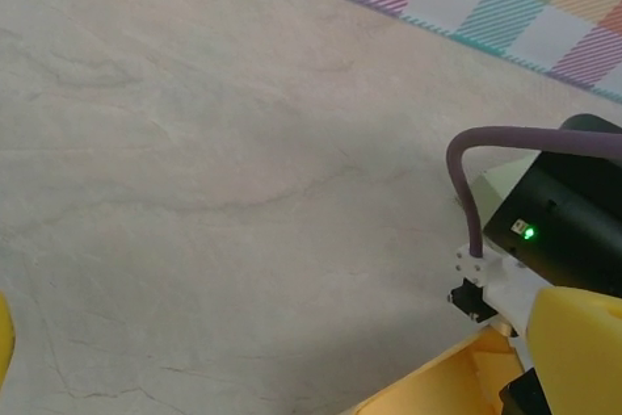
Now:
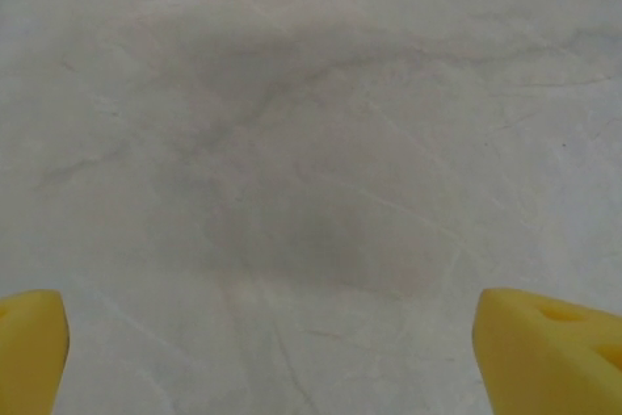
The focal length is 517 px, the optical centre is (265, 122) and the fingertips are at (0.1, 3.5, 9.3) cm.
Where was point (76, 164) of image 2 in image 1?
out of view
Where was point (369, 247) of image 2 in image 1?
[111, 295]
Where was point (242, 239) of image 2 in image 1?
[35, 286]
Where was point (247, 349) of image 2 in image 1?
[28, 351]
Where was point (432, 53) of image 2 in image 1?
[156, 203]
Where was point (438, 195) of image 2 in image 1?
[151, 271]
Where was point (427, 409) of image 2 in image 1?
[133, 383]
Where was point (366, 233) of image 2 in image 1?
[110, 288]
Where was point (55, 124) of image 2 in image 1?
out of view
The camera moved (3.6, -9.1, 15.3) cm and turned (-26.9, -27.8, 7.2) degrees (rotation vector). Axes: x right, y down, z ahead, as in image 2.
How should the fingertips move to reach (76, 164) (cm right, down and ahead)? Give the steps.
In image 1: out of view, so can't triangulate
Depth ≈ 18.6 cm
Right of the camera = (x - centre x) * depth / focal length = (76 - 265) * 18.6 / 517 = -6.8 cm
Down from the camera = (y - centre y) * depth / focal length = (164 - 122) * 18.6 / 517 = 1.5 cm
Offset = (right, down, depth) - fingertips = (-6.8, 1.5, 18.6) - (0.1, 3.5, 9.3) = (-6.9, -2.0, 9.3) cm
Is that point where the fingertips would close? no
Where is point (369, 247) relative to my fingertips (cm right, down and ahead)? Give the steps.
In image 1: (111, 295)
Lens distortion: small
Corrected for the turn = (111, 295) rotated by (26.9, 27.8, -7.2) degrees = (379, 42)
Shift in y = 42 - 247 = -205 px
Pixels from centre = 42 - 122 = -80 px
Depth = (focal length * move down - pixels from centre * move ahead) / shift = (517 * (-9.1) - (-80) * 15.3) / (-205) = (-4704.7 - (-1224)) / (-205) = -3480.7 / (-205) = 17.0 cm
Right of the camera = (x - centre x) * depth / focal length = (369 - 265) * 17.0 / 517 = 3.4 cm
Down from the camera = (y - centre y) * depth / focal length = (247 - 122) * 17.0 / 517 = 4.1 cm
Offset = (right, down, depth) - fingertips = (3.4, 4.1, 17.0) - (0.1, 3.5, 9.3) = (3.3, 0.6, 7.7) cm
Is that point where the fingertips would close? no
